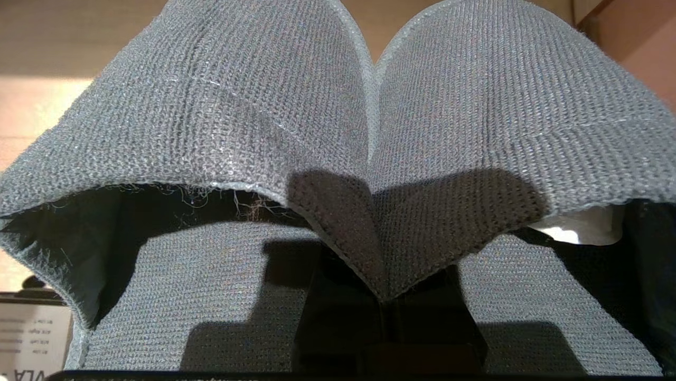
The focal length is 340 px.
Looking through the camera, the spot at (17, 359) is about 33.9 centimetres away.
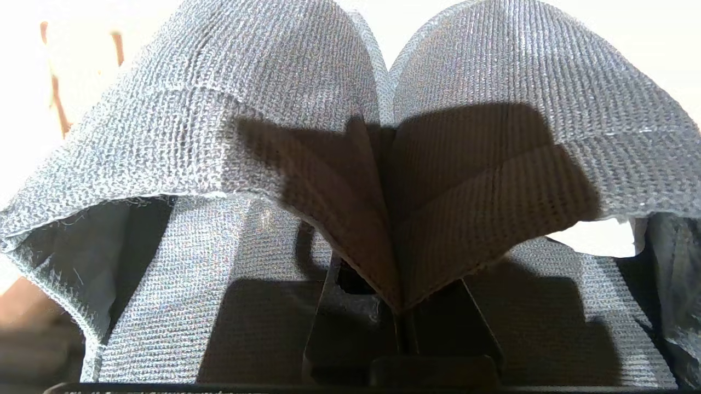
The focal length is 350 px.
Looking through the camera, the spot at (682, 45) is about 35.5 centimetres away.
